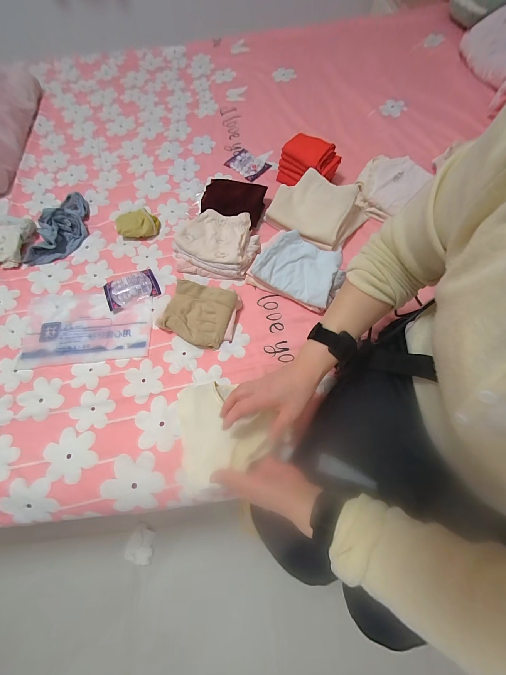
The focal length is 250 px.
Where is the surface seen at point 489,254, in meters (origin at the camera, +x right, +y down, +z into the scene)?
(0.173, -0.060, 0.186)

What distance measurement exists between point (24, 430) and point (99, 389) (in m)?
0.141

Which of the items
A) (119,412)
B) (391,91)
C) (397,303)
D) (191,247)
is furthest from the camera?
(391,91)

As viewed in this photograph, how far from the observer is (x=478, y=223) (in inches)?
7.89

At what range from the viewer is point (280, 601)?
2.603 ft

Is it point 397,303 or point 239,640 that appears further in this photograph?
point 239,640

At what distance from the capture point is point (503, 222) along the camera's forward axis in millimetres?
176

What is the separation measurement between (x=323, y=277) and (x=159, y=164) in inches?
21.96

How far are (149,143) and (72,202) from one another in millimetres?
283

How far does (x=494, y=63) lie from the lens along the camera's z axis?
696 millimetres

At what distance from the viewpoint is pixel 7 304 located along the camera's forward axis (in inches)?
21.95

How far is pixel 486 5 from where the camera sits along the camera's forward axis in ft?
2.395

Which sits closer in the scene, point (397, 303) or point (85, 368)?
point (397, 303)

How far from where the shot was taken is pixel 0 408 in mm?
477

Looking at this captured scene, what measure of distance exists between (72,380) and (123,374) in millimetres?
100

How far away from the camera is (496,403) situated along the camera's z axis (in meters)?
0.192

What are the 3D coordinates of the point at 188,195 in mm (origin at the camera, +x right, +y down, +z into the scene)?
(-171, -373, 670)

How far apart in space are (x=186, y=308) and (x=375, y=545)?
462mm

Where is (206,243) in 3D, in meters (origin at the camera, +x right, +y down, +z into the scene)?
(-0.104, -0.210, 0.570)

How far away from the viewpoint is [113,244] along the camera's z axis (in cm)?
61.3

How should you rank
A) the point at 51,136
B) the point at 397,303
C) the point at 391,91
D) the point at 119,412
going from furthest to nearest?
the point at 391,91 > the point at 51,136 > the point at 119,412 > the point at 397,303

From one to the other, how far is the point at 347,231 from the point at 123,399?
22.80 inches
